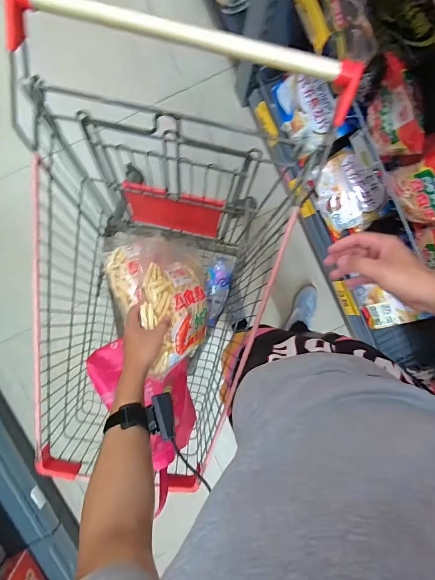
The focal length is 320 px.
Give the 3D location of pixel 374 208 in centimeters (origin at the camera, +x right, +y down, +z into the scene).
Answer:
(56.0, -28.9, 114.3)

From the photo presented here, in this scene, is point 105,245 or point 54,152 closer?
point 54,152

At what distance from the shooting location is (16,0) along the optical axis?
43.7cm

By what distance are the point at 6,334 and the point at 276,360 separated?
4.515ft

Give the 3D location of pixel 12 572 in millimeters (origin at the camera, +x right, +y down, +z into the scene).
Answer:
(-770, 1060, 1206)

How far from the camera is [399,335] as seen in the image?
134.3 centimetres

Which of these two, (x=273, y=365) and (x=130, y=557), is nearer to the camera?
(x=130, y=557)

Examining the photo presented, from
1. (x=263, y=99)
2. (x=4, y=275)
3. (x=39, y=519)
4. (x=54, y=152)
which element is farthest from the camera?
(x=4, y=275)

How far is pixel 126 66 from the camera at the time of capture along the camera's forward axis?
124.8cm

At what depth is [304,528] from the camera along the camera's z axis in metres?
0.21

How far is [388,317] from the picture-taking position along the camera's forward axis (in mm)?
1216

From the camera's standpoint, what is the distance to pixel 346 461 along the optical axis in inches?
10.32

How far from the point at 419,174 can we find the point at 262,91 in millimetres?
661

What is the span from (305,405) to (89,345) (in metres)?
0.73

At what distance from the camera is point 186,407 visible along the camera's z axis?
2.884 feet

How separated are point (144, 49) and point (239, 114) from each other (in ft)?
1.52

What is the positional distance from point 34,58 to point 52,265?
0.88 m

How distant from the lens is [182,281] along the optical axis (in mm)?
672

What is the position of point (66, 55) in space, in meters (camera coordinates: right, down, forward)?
(-0.528, -0.820, 1.123)

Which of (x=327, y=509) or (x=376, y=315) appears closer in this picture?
(x=327, y=509)

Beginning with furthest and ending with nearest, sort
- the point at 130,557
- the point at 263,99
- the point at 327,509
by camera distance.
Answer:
the point at 263,99
the point at 130,557
the point at 327,509

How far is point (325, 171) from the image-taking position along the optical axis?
1150 millimetres

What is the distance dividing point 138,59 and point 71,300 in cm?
104.4
